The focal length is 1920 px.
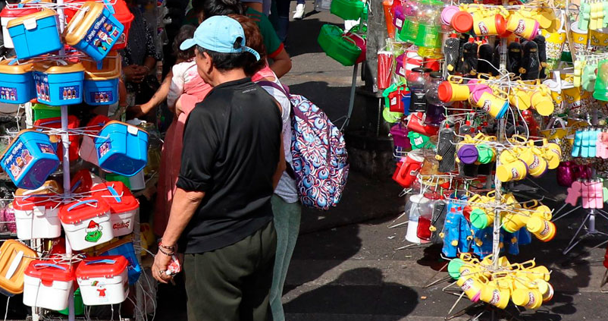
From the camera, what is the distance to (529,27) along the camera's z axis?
9.74 m

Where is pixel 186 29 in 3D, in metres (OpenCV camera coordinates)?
(-0.65, -0.72, 10.57)

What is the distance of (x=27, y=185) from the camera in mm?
8535

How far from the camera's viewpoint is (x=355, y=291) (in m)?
11.8

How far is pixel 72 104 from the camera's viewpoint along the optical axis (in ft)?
29.3

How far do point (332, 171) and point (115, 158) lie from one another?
99 cm

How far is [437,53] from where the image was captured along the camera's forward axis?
11889 millimetres

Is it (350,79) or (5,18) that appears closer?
(5,18)

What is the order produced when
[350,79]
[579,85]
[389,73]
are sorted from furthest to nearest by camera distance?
[350,79] > [389,73] > [579,85]

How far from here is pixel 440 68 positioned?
1190cm

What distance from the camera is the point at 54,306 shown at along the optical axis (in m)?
8.94

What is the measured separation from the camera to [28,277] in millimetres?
9020

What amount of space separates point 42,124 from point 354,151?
23.6 ft

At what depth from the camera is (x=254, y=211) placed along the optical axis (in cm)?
797

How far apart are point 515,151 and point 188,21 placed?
296 cm

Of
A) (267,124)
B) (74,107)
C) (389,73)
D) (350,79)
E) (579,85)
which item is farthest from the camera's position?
(350,79)

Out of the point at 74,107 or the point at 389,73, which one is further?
the point at 389,73

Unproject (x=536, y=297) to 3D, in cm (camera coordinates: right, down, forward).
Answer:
(117, 69, 971)

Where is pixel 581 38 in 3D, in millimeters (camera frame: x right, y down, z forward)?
(1769, -779, 12311)

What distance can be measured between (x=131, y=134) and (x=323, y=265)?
408cm

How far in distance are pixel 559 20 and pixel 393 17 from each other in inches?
123

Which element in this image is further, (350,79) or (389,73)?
(350,79)

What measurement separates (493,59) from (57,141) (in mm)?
2726
